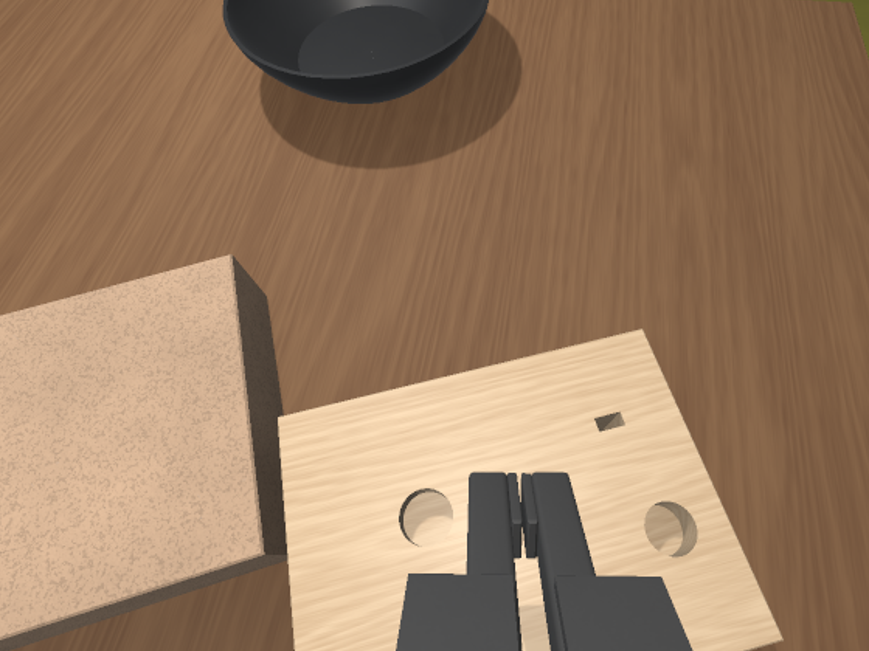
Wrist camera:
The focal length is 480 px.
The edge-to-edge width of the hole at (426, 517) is 1.8 cm.
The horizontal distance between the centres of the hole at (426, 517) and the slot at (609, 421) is 7.0 cm.
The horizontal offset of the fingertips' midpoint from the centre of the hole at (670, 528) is 5.0 cm.
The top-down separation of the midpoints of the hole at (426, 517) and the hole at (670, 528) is 7.7 cm.
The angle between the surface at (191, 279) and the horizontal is 0 degrees.
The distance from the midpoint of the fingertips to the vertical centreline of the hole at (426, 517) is 2.8 cm.
